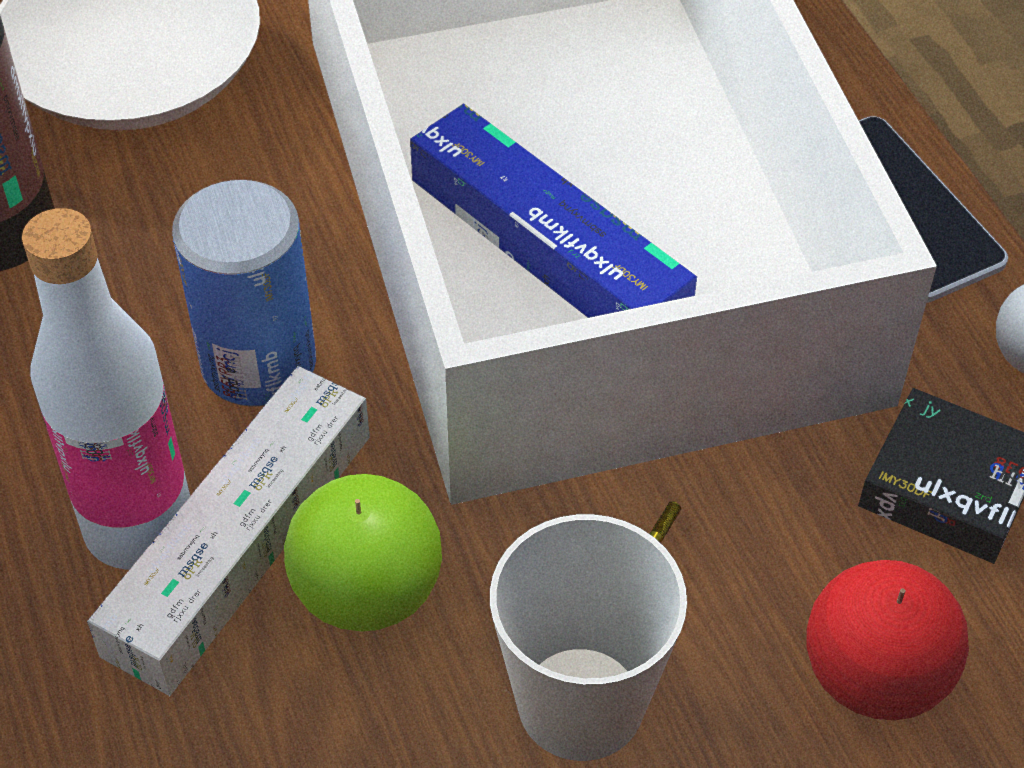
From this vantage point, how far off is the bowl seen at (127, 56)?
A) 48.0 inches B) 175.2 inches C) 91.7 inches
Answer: A)
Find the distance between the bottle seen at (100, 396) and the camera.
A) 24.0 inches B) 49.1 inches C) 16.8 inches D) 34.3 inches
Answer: D)
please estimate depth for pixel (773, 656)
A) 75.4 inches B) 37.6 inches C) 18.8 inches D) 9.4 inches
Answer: B)
